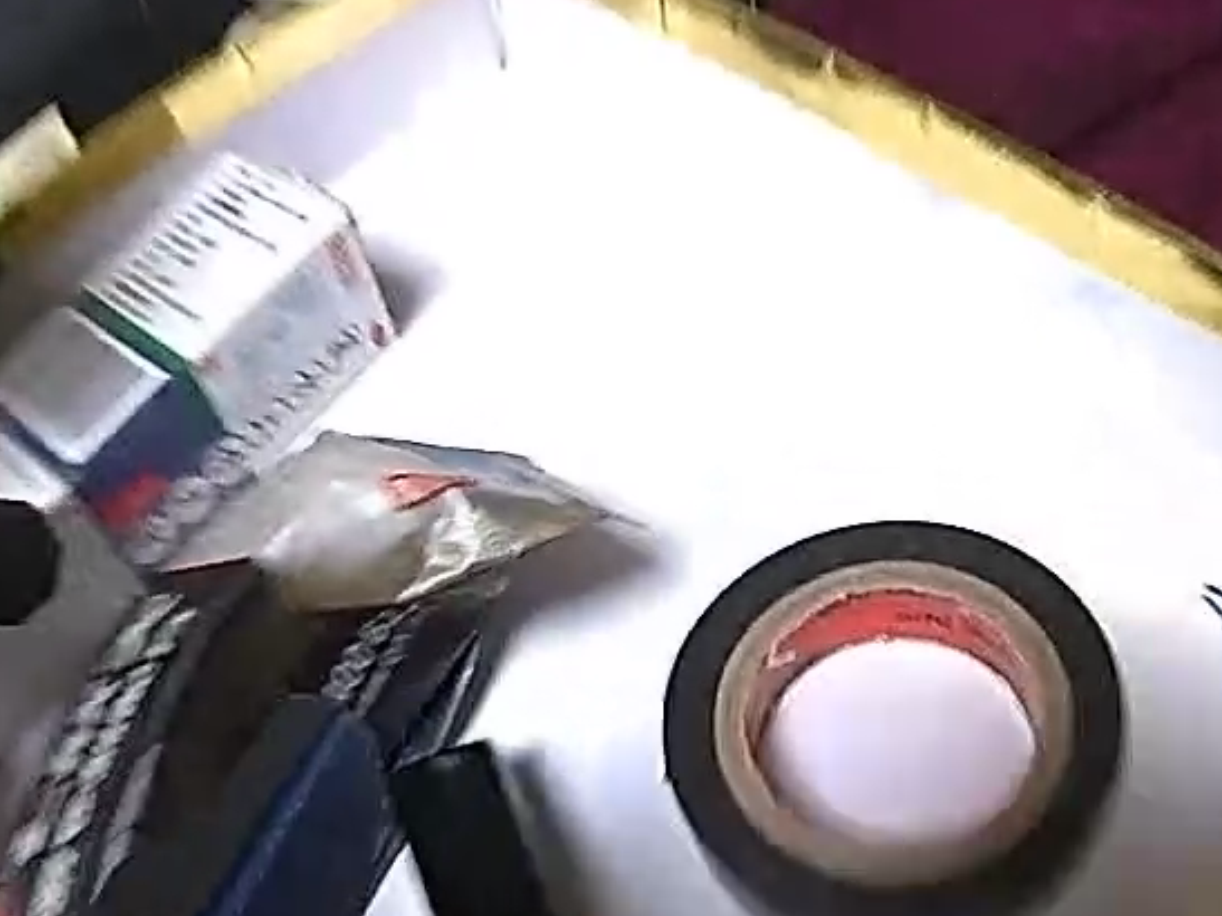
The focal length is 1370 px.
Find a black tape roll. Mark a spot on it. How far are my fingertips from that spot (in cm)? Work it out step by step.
Where the fingertips would meet: at (822, 728), depth ~ 12.9 cm
Black tape roll: at (948, 586), depth ~ 18.8 cm
Forward = object depth - fingertip depth = 18.8 - 12.9 = 5.9 cm
Right of the fingertips ~ 1.8 cm
Down from the fingertips ~ -0.4 cm
Distance = sqrt(forward**2 + right**2 + down**2) = sqrt(5.9**2 + 1.8**2 + (-0.4)**2) = 6.2 cm
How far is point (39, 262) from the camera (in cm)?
23.2
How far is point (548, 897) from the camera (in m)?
0.162
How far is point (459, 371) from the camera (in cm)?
24.0
